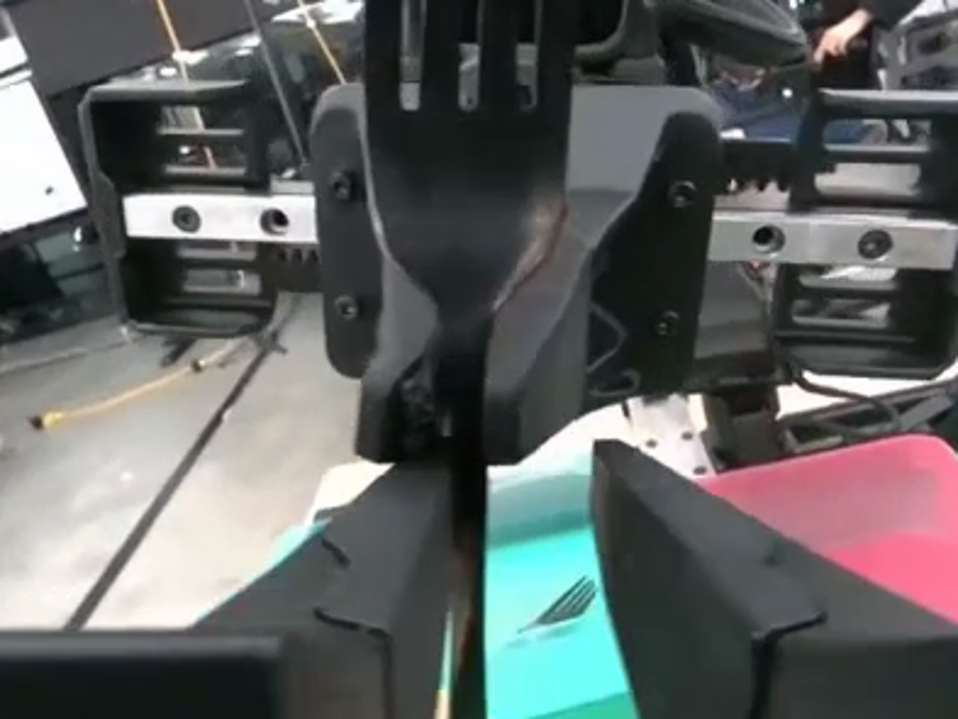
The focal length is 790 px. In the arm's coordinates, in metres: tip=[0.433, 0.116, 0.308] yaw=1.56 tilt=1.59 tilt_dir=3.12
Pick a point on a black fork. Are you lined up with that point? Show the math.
Black fork: pixel (464, 181)
Where the gripper would land, going straight down: (520, 474)
Error right in the image ≈ 0.004 m
Error up in the image ≈ 0.011 m
Image right, in the arm's axes = (cos(yaw), sin(yaw)) = (cos(1.56), sin(1.56)) = (0.011, 1.000)
Image up, in the arm's axes = (-sin(yaw), cos(yaw)) = (-1.000, 0.011)
Move = error right × image right + error up × image up = 0.004 × (0.011, 1.000) + 0.011 × (-1.000, 0.011) = (-0.011, 0.004) m
New position = tip + move = (0.433, 0.116) + (-0.011, 0.004) = (0.422, 0.120) m
Distance to move = √((-0.011)² + 0.004²) = 0.012 m
Lined up (within 0.02 m)? 0.012 < 0.02, so yes
